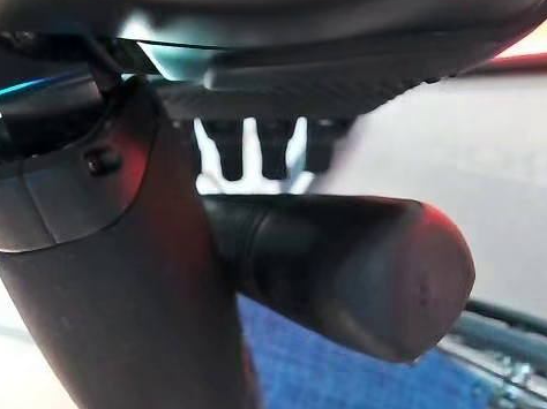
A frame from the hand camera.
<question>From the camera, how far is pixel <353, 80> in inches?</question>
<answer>2.7 in</answer>
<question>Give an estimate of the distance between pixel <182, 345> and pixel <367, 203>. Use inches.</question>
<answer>1.7 in</answer>
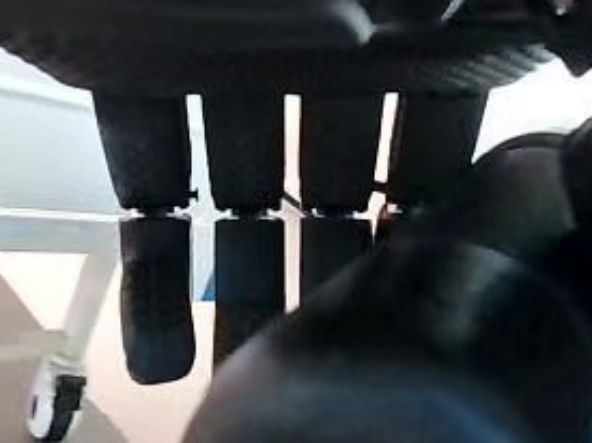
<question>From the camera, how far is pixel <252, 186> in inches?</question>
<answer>5.3 in</answer>
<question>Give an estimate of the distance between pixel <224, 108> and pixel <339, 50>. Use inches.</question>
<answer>1.7 in</answer>
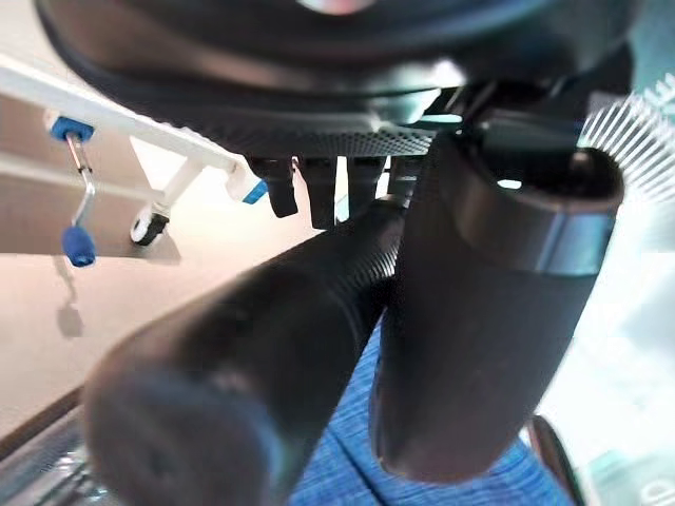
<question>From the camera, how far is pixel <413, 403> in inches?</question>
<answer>2.8 in</answer>
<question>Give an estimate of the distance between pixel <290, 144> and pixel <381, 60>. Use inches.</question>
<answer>1.7 in</answer>
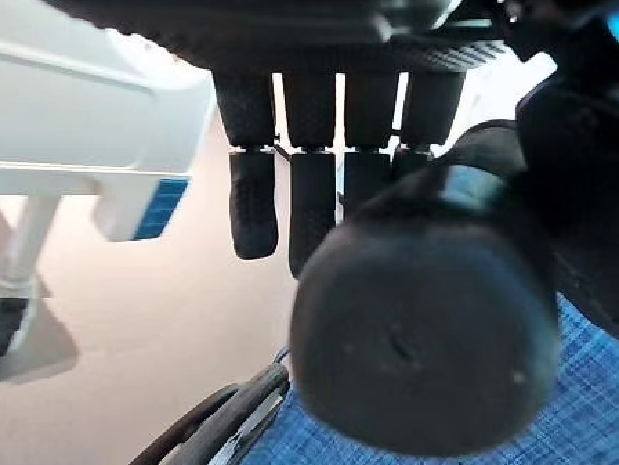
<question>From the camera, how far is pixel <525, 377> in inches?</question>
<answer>1.5 in</answer>
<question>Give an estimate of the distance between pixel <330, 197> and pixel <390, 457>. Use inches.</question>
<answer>6.4 in</answer>
